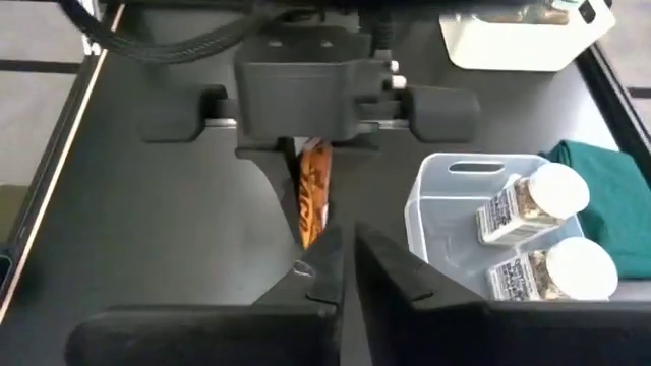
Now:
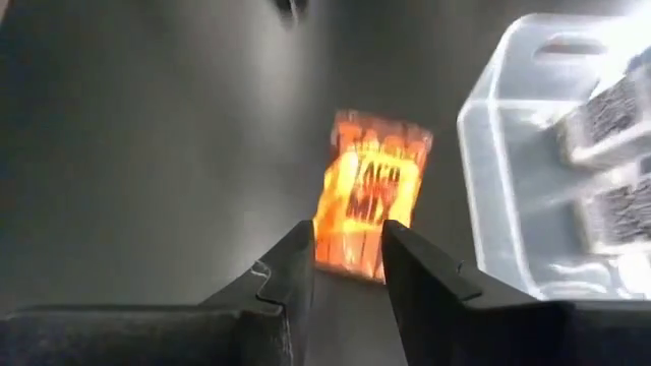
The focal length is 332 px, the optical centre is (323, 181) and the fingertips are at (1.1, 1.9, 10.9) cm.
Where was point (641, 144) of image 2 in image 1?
[519, 234]
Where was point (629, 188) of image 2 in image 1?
[510, 264]
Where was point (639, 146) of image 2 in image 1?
[518, 235]
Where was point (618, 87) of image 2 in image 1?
[502, 196]
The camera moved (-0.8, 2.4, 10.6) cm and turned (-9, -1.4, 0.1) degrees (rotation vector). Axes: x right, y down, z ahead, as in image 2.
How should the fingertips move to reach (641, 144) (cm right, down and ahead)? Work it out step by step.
Same point in image 1: (519, 234)
Lens distortion: small
Without the rotation = (519, 234) rotated by (9, 1.4, -0.1) degrees = (528, 181)
Shift in x = 528 − 641 = -113 px
Pixels from centre = 528 − 323 = 205 px
Depth = (focal length × move right − pixels from centre × move ahead) ÷ shift = (332 × (-0.8) − 205 × 10.6) ÷ (-113) = (-265.6 − 2173) ÷ (-113) = -2438.6 ÷ (-113) = 21.6 cm
Right of the camera ≈ 21.1 cm
Down from the camera ≈ -2.4 cm
From the fingertips = (right, down, depth) − fingertips = (21.1, -2.4, 21.6) − (1.1, 1.9, 10.9) = (20.0, -4.3, 10.7) cm
Between the fingers? no
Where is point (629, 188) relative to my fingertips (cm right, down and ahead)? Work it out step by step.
Same point in image 1: (510, 264)
Lens distortion: small
Without the rotation = (510, 264) rotated by (9, 1.4, -0.1) degrees = (516, 211)
Shift in x = 516 − 629 = -113 px
Pixels from centre = 516 − 323 = 193 px
Depth = (focal length × move right − pixels from centre × move ahead) ÷ shift = (332 × (-0.8) − 193 × 10.6) ÷ (-113) = (-265.6 − 2045.8) ÷ (-113) = -2311.4 ÷ (-113) = 20.5 cm
Right of the camera ≈ 19.2 cm
Down from the camera ≈ 0.4 cm
From the fingertips = (right, down, depth) − fingertips = (19.2, 0.4, 20.5) − (1.1, 1.9, 10.9) = (18.1, -1.5, 9.6) cm
Between the fingers? no
